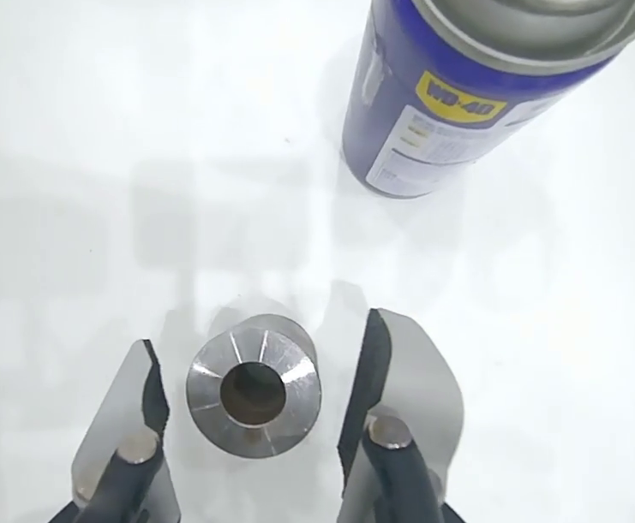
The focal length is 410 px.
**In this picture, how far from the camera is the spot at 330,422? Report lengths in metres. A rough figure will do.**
0.49 metres.

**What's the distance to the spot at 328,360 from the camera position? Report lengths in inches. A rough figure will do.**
I'd estimate 20 inches.

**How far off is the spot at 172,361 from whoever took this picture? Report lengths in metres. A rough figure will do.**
Around 0.48 metres.

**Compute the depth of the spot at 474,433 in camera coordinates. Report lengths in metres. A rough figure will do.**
0.51 metres, roughly.

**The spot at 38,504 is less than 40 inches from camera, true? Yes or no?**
yes

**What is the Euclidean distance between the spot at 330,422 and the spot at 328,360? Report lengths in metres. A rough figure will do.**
It's about 0.08 metres.

